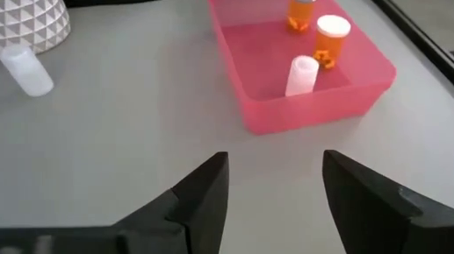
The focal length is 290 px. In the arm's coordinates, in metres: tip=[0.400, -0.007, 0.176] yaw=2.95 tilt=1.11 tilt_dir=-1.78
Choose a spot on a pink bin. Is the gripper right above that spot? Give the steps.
Pink bin: pixel (261, 45)
Spot straight below the gripper: below the picture
Error right in the picture ≈ 0.003 m
Error up in the picture ≈ 0.328 m
Picture right, in the arm's axes = (cos(yaw), sin(yaw)) = (cos(2.95), sin(2.95)) = (-0.982, 0.190)
Picture up, in the arm's axes = (-sin(yaw), cos(yaw)) = (-0.190, -0.982)
Move = error right × picture right + error up × picture up = 0.003 × (-0.982, 0.190) + 0.328 × (-0.190, -0.982) = (-0.065, -0.322) m
Goal = tip + move = (0.400, -0.007) + (-0.065, -0.322) = (0.335, -0.329) m
Distance to move = √((-0.065)² + (-0.322)²) = 0.328 m
Lined up (within 0.02 m)? 0.328 ≥ 0.02, so no
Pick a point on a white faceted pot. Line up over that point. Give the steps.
White faceted pot: pixel (21, 10)
Spot straight below the gripper: below the picture
Error right in the picture ≈ -0.314 m
Error up in the picture ≈ 0.291 m
Picture right, in the arm's axes = (cos(yaw), sin(yaw)) = (cos(2.95), sin(2.95)) = (-0.982, 0.190)
Picture up, in the arm's axes = (-sin(yaw), cos(yaw)) = (-0.190, -0.982)
Move = error right × picture right + error up × picture up = -0.314 × (-0.982, 0.190) + 0.291 × (-0.190, -0.982) = (0.253, -0.345) m
Goal = tip + move = (0.400, -0.007) + (0.253, -0.345) = (0.653, -0.352) m
Distance to move = √(0.253² + (-0.345)²) = 0.428 m
Lined up already (within 0.02 m)? 0.428 ≥ 0.02, so no
